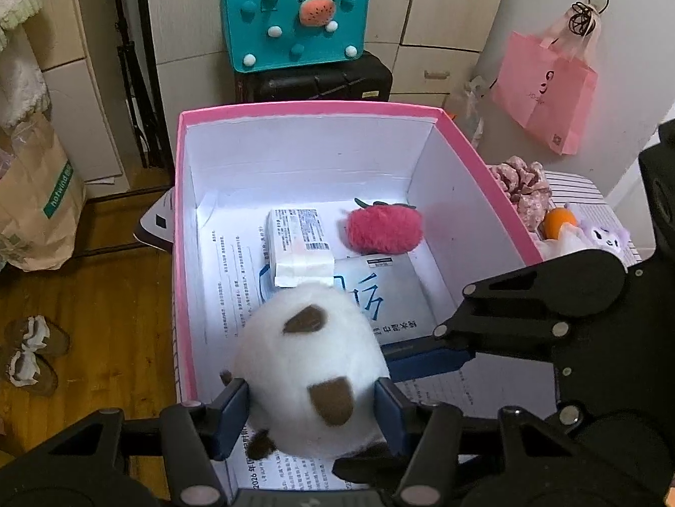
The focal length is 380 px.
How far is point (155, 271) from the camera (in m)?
1.03
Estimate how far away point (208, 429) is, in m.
0.11
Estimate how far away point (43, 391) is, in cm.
80.5
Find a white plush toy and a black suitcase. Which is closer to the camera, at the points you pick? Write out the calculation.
White plush toy: at (310, 362), depth ≈ 14.7 cm
Black suitcase: at (363, 78), depth ≈ 74.3 cm
Depths: 14.7 < 74.3
Closer to the camera: white plush toy
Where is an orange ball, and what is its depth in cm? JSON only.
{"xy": [556, 214], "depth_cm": 33.7}
